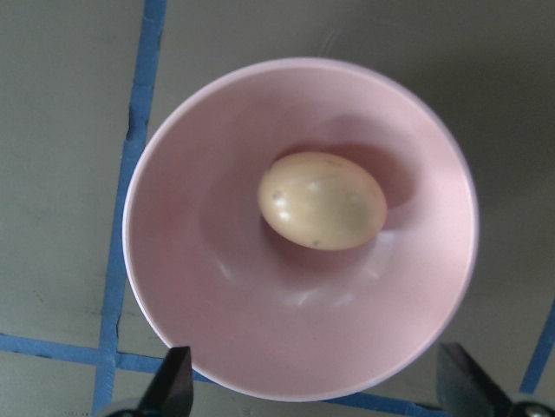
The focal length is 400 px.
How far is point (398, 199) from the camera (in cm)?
18.2
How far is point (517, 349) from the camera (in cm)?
22.8
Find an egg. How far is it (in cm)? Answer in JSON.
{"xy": [323, 200], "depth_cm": 16.6}
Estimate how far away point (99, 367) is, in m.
0.223
